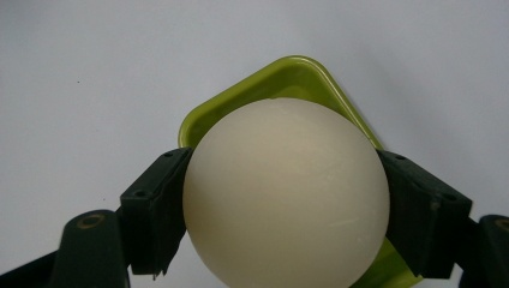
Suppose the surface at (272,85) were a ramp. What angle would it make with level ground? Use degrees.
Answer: 81
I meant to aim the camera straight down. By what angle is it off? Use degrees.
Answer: 15
